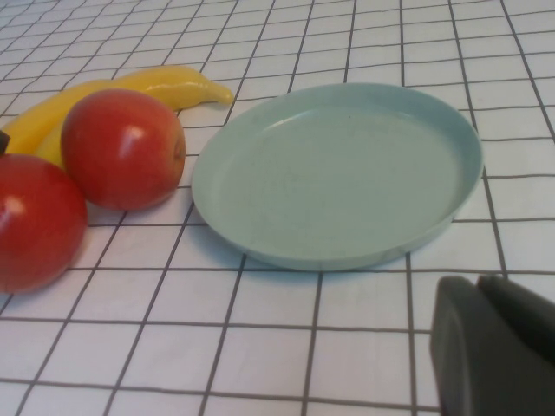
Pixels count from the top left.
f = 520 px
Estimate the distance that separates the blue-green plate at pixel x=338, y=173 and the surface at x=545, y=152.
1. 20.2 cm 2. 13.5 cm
2
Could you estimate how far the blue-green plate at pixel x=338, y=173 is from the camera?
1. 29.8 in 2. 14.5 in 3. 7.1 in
2
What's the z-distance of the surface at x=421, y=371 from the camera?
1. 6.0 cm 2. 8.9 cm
1
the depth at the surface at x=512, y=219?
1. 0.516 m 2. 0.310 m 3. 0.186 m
2
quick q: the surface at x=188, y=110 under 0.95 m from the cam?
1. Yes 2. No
1
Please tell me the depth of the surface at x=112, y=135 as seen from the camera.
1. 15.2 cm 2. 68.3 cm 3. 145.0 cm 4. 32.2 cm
4
